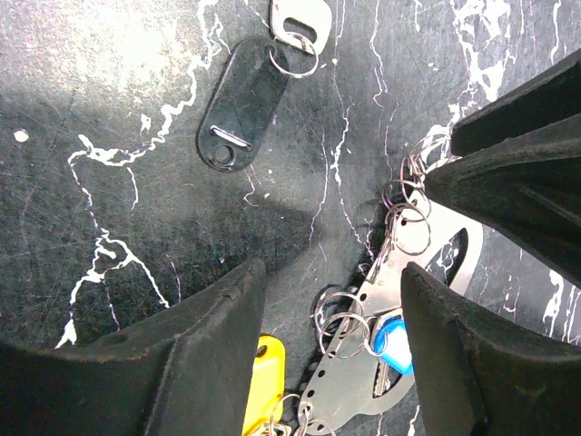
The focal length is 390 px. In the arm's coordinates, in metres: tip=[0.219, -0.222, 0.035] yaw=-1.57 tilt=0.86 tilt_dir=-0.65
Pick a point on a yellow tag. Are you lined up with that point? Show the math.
Yellow tag: pixel (266, 391)
Where the gripper would land if it went straight down: (303, 254)
Gap right in the picture ≈ -0.020 m
Gap up in the picture ≈ -0.057 m
Picture right, in the arm's axes = (cos(yaw), sin(yaw)) = (cos(-1.57), sin(-1.57)) = (0.001, -1.000)
Picture up, in the arm's axes = (-sin(yaw), cos(yaw)) = (1.000, 0.001)
Move = gap right × picture right + gap up × picture up = -0.020 × (0.001, -1.000) + (-0.057) × (1.000, 0.001) = (-0.057, 0.020) m
Target = tip + move = (0.219, -0.222) + (-0.057, 0.020) = (0.162, -0.202) m
Length of the move = √((-0.057)² + 0.020²) = 0.060 m
Lined up (within 0.02 m)? 0.060 ≥ 0.02, so no
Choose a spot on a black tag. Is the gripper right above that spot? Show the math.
Black tag: pixel (244, 102)
Where the gripper would land if it went straight down: (303, 254)
Gap right in the picture ≈ -0.024 m
Gap up in the picture ≈ 0.060 m
Picture right, in the arm's axes = (cos(yaw), sin(yaw)) = (cos(-1.57), sin(-1.57)) = (0.001, -1.000)
Picture up, in the arm's axes = (-sin(yaw), cos(yaw)) = (1.000, 0.001)
Move = gap right × picture right + gap up × picture up = -0.024 × (0.001, -1.000) + 0.060 × (1.000, 0.001) = (0.060, 0.024) m
Target = tip + move = (0.219, -0.222) + (0.060, 0.024) = (0.279, -0.198) m
Length of the move = √(0.060² + 0.024²) = 0.065 m
Lined up (within 0.02 m)? 0.065 ≥ 0.02, so no
